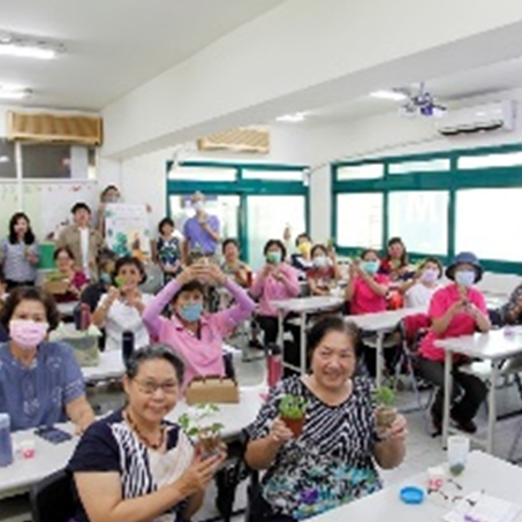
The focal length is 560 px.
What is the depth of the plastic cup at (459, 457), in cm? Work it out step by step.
Edge pixels: (456, 434), (456, 475)
Real span ≈ 14.6 cm
Apparent span = 475 − 434 = 41 px
Depth = focal length × real span / apparent span = 560 × 14.6 / 41 = 199.4 cm
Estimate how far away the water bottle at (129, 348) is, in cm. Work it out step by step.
Edge pixels: (125, 330), (125, 365)
Real span ≈ 21.7 cm
Apparent span = 365 − 330 = 35 px
Depth = focal length × real span / apparent span = 560 × 21.7 / 35 = 347.2 cm
